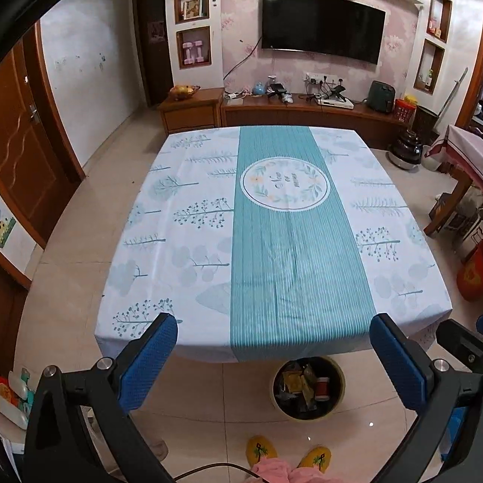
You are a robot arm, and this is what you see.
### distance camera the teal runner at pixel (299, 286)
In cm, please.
The depth is 35.7 cm.

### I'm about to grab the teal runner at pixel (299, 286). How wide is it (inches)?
The teal runner at pixel (299, 286): about 8.8 in.

